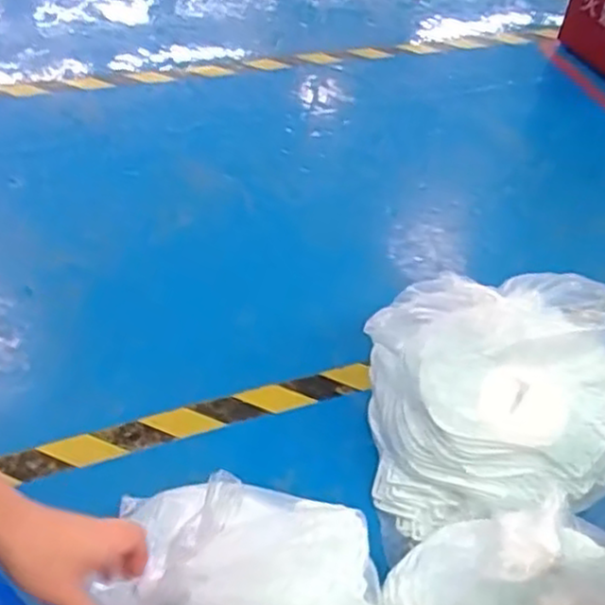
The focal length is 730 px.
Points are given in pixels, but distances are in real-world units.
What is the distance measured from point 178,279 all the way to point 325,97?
2.366 feet

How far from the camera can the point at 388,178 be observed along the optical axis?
1.660 meters

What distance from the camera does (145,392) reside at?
119.1 cm

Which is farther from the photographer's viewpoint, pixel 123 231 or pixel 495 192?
pixel 495 192

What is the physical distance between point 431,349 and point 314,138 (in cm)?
89.5

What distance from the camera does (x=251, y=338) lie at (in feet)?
4.291

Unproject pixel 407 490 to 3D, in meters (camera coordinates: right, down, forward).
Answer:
(0.149, 0.265, 1.028)

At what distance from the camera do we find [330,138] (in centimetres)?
171.5

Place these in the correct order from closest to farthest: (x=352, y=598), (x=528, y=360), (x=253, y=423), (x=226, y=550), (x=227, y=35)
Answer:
(x=226, y=550) < (x=352, y=598) < (x=528, y=360) < (x=253, y=423) < (x=227, y=35)

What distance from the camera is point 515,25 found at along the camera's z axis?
2.507 metres

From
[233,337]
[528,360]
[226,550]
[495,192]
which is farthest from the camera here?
[495,192]

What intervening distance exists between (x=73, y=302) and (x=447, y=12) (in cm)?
162.0

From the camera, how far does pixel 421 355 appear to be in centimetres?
93.6

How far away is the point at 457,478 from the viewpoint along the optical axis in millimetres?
974

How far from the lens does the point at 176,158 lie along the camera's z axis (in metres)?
1.589

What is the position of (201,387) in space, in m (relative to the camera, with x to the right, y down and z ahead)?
(-0.166, 0.140, 1.210)

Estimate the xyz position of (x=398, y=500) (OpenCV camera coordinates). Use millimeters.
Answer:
(137, 282, 1038)

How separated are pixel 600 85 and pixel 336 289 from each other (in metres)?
1.160

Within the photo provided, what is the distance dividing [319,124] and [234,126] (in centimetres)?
20.6

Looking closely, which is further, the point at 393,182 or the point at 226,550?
the point at 393,182

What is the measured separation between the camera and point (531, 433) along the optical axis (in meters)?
0.928

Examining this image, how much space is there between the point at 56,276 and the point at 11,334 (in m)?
0.161

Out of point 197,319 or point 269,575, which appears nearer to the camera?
point 269,575
